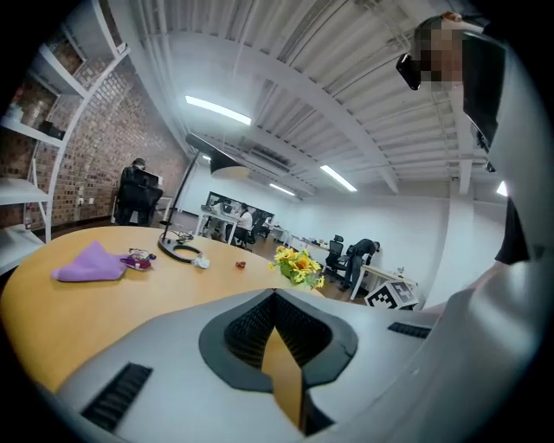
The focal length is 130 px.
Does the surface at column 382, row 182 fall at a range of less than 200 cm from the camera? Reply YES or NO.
NO
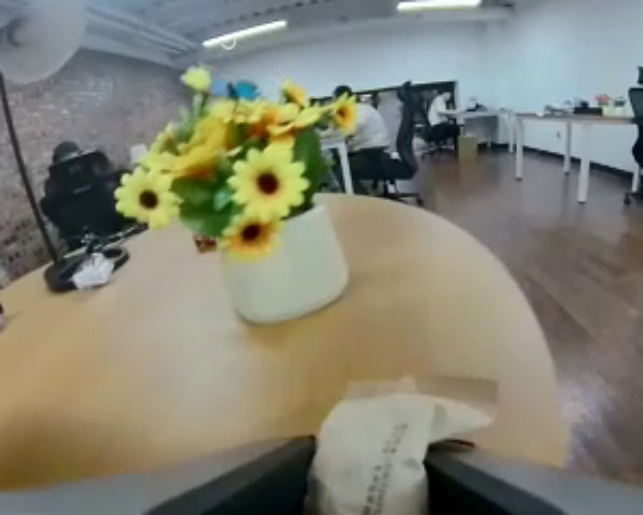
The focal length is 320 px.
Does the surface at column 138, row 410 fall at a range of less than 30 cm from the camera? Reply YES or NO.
YES
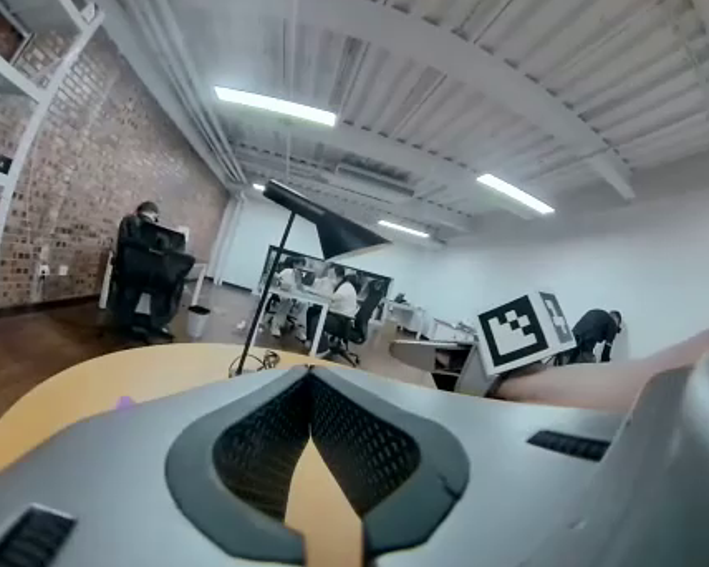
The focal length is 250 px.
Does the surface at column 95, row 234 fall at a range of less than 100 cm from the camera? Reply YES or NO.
NO
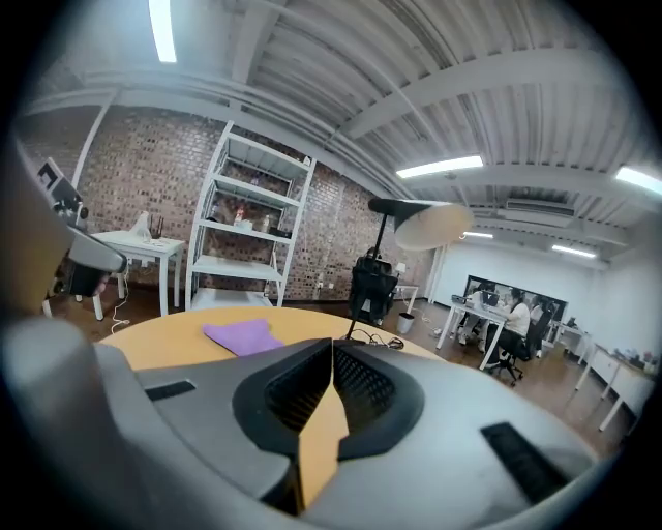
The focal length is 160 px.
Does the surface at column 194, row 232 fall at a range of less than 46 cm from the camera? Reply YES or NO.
NO
